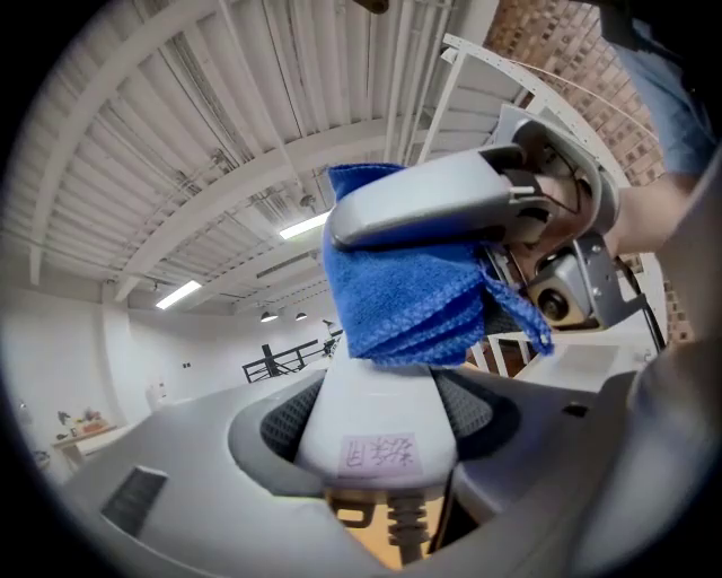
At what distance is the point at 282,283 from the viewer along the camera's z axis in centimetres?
405.7

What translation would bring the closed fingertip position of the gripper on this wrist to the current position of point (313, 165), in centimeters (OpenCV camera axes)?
(-56.7, -123.1, 131.5)

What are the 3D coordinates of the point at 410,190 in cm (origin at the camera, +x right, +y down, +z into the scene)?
(1.6, -3.9, 6.4)

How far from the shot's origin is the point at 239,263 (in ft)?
9.307

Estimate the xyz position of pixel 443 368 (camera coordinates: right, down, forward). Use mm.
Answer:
(36, 40, 74)

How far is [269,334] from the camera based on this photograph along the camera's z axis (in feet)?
14.230

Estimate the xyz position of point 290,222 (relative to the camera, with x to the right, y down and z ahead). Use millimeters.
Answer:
(-1301, -1022, 2549)

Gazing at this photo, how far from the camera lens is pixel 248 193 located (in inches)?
54.58

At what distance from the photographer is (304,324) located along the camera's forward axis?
4.387m

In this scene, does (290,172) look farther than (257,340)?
No

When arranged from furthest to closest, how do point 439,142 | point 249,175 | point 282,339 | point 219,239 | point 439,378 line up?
1. point 282,339
2. point 219,239
3. point 249,175
4. point 439,142
5. point 439,378

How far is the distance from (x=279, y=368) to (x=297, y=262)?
2.506m

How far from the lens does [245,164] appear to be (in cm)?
129.5

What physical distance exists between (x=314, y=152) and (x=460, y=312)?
1.852m

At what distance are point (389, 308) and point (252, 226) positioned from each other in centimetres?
291.6

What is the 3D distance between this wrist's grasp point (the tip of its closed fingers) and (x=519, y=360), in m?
1.973

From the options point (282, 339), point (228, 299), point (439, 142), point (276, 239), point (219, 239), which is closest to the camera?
point (439, 142)

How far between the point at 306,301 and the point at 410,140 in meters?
4.215

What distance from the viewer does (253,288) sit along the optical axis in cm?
379.1

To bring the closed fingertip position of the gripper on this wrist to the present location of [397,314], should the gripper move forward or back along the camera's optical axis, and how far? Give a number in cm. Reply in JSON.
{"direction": "back", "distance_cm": 3.8}

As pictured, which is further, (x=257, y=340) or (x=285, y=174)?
(x=257, y=340)

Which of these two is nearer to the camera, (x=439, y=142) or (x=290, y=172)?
(x=439, y=142)

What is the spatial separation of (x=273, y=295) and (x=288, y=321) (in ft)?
2.785

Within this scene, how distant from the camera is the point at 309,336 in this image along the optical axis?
434.0 cm

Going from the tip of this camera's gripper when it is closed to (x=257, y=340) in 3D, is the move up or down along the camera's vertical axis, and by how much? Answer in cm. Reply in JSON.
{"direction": "down", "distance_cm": 149.6}

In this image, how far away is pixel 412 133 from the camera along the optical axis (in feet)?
4.795

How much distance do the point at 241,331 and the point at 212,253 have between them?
253.4 centimetres
